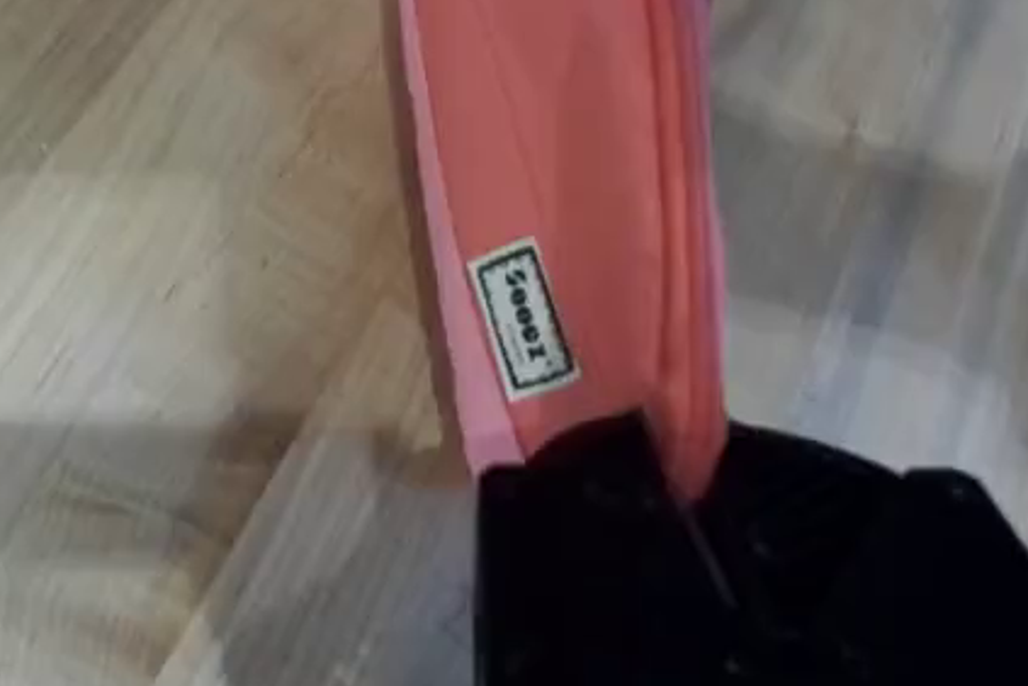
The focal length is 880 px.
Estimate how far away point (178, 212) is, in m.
0.237
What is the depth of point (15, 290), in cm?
21.9
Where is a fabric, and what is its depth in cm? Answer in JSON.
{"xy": [555, 1], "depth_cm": 19.3}
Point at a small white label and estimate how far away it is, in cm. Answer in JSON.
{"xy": [540, 368], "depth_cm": 20.1}
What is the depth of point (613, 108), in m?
0.185
